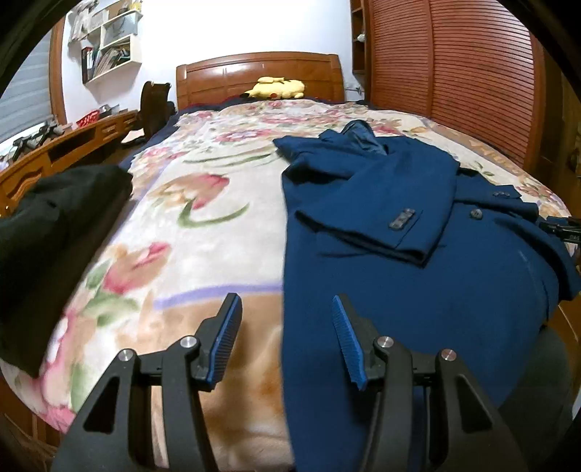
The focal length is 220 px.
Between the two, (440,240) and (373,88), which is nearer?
(440,240)

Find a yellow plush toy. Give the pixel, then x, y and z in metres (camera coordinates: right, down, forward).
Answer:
[278,88], at (-0.078, -1.149, 1.390)

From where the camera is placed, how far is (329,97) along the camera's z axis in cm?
166.9

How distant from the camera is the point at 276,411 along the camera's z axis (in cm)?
9.1

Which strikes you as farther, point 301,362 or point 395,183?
point 395,183

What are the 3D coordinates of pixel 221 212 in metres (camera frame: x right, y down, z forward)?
(-0.087, -0.038, 0.277)

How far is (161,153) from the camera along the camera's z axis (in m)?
0.609

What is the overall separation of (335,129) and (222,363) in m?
0.775

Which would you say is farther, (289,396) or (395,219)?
(395,219)

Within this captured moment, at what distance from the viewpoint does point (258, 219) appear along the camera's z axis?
259mm

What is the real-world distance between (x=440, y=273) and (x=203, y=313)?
183mm

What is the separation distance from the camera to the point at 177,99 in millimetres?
1404

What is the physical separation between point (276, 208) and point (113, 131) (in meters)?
1.664

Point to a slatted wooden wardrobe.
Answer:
(454, 65)

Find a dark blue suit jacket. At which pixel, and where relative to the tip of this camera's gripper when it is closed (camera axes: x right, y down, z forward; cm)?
[418,254], offset (10.8, -2.4, 3.3)

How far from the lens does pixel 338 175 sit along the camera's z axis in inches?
12.15

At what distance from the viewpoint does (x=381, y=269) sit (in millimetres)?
162

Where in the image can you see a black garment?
[55,247]

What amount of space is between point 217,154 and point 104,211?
1.068ft

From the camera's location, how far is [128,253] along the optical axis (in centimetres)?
20.7

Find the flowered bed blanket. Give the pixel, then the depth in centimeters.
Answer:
(203, 203), 30.0 centimeters

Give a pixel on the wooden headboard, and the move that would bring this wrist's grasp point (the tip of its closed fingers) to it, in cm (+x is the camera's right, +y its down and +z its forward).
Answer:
[260,73], offset (-23.6, -143.3, 132.7)

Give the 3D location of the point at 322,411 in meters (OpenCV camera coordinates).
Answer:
(0.017, 0.083, 0.085)
